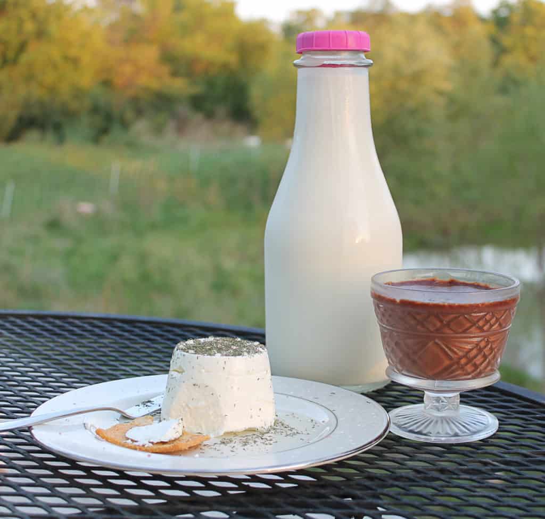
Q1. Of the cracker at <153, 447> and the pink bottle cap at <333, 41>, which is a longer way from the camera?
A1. the pink bottle cap

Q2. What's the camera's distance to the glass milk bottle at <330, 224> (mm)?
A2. Maybe 798 mm.

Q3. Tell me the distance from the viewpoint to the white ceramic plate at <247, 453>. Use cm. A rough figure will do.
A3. 66 cm or so.

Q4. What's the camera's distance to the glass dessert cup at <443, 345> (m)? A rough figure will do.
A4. Estimated at 0.71 m.

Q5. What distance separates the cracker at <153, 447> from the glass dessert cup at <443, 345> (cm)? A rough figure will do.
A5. About 19 cm apart.

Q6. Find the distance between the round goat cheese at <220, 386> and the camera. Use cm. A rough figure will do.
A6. 71 cm from the camera.

